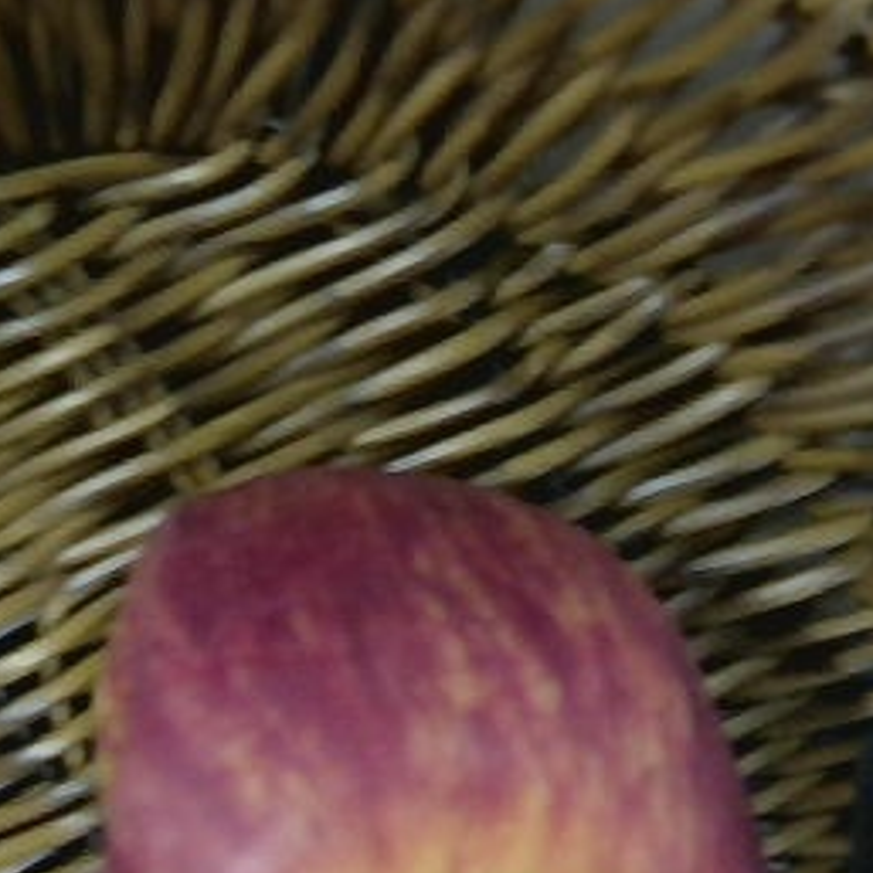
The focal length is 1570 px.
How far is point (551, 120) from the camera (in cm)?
15.2
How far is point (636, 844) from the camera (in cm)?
11.3
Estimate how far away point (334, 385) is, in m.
0.162
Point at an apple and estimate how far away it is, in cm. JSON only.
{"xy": [436, 837], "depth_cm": 11.0}
